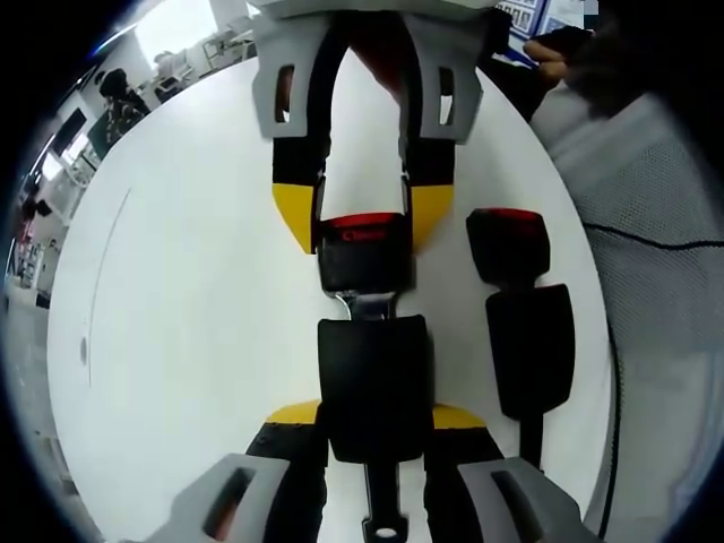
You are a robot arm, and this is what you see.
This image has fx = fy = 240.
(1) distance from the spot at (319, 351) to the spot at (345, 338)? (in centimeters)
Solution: Roughly 1.3cm in a straight line.
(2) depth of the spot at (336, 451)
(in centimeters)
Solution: Depth: 9.1cm.
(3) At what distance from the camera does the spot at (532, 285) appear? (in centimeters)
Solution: Roughly 12.2cm.
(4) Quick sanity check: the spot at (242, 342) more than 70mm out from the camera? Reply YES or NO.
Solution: YES
